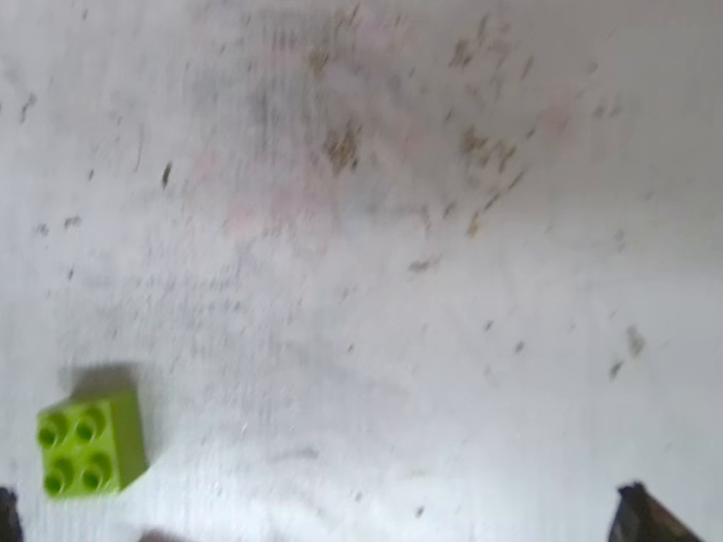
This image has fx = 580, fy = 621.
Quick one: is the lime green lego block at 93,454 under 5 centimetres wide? Yep
